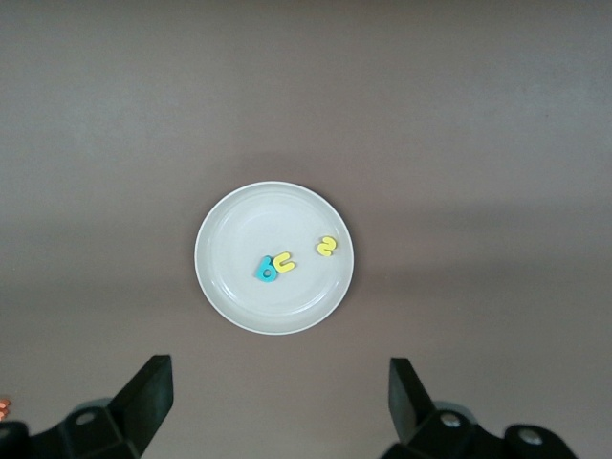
1. If you want to line up with the beige plate near (230, 297), is it a left or a right move?
Left
2. Advance the TCP 15 centimetres along its approach direction: would it remain short of the beige plate near (230, 297)? Return a boolean.
True
